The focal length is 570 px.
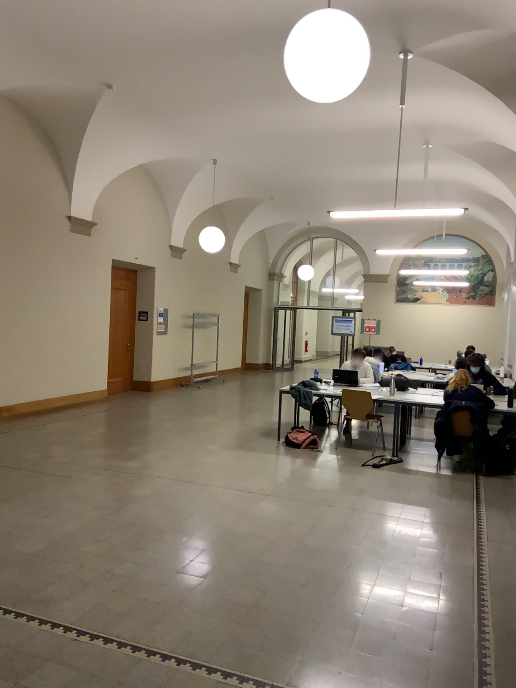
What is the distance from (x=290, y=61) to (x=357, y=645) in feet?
10.3

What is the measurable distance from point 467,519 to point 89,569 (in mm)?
3102

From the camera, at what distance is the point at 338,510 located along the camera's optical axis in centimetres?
493

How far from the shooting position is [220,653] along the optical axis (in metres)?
2.80

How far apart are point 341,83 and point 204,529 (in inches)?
128

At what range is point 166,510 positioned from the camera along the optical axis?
4.75 meters

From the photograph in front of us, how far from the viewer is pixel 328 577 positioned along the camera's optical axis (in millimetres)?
3664

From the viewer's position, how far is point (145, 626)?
9.86 ft

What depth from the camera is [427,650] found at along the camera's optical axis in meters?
2.93

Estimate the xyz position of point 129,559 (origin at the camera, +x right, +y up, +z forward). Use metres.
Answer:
(-0.85, -1.48, 3.81)

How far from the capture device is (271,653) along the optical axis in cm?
282

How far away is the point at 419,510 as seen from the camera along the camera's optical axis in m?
4.98

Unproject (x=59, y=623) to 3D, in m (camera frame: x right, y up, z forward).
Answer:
(-1.03, -1.50, 2.99)

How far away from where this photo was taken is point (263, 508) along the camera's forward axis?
194 inches

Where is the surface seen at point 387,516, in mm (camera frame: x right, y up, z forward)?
(1102, -1521, 4840)
